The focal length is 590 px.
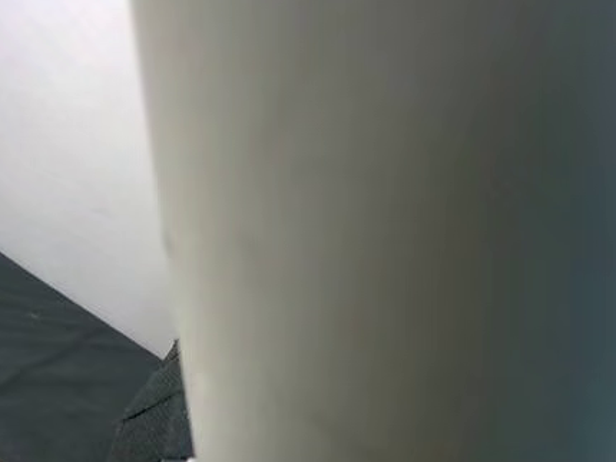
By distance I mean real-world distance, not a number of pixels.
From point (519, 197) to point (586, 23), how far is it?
0.044ft

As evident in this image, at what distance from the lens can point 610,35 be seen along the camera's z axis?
0.044 meters

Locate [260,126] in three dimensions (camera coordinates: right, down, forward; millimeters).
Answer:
(-4, -8, 48)

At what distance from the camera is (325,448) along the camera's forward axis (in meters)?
0.056

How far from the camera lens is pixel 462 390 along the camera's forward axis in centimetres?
5.2

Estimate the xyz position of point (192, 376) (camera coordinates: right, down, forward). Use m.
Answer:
(-0.013, 0.016, 0.065)

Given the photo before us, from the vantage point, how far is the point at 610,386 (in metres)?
0.064

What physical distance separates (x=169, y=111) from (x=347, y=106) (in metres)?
0.017

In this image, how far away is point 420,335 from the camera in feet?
0.165

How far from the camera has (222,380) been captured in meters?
0.060

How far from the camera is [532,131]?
4.5cm

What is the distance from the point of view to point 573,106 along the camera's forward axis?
0.149 feet

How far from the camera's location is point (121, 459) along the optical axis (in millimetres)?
72

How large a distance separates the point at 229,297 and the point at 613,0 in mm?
39

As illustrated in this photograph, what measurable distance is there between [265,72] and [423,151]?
0.045 feet

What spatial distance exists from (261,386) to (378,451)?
1.2 centimetres

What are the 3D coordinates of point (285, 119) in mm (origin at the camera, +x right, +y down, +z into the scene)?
(-2, -9, 47)
